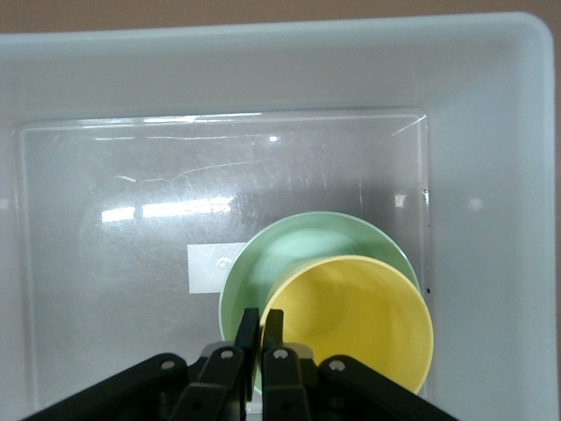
At what distance from the camera does pixel (336, 61) appear in millimetres?
=> 170
Estimate depth: the bowl @ (263, 263). [millimetres]
=> 217
Camera-to-pixel (51, 373) range in millimetres?
=> 248
Identify whichever of pixel (512, 50) and pixel (150, 328) lies farther from the camera.
=> pixel (150, 328)
